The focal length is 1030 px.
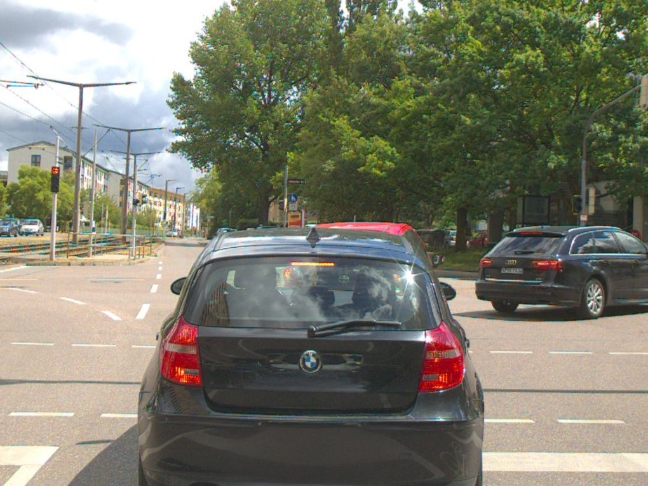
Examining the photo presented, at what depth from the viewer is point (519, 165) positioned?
122 feet

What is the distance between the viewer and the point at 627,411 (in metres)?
8.34

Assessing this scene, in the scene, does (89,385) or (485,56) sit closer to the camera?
(89,385)

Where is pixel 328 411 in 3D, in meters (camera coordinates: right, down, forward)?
(0.02, 0.70, 4.52)

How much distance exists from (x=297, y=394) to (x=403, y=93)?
43.1 m

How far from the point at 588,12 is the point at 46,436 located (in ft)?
128

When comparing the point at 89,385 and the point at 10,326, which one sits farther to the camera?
the point at 10,326

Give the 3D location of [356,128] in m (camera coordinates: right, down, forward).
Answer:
(1.64, -5.53, 51.61)

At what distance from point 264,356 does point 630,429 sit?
13.4 feet

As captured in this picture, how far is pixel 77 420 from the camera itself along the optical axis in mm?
7500

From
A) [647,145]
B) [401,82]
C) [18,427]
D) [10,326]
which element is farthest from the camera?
[401,82]

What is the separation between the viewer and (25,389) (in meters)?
8.78

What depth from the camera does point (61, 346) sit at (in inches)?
459

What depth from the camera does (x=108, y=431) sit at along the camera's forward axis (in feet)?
24.0

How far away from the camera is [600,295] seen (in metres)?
16.9

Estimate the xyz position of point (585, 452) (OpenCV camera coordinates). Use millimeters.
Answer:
(1694, 1297, 6785)

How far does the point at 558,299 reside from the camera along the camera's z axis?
16412 mm

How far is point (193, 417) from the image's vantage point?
4.59 meters

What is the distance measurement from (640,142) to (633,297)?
19.1m

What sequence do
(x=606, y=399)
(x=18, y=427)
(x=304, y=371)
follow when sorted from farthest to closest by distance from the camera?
(x=606, y=399)
(x=18, y=427)
(x=304, y=371)

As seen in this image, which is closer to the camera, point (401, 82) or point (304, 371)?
point (304, 371)

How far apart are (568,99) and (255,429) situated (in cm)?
3725

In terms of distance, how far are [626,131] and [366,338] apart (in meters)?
33.0
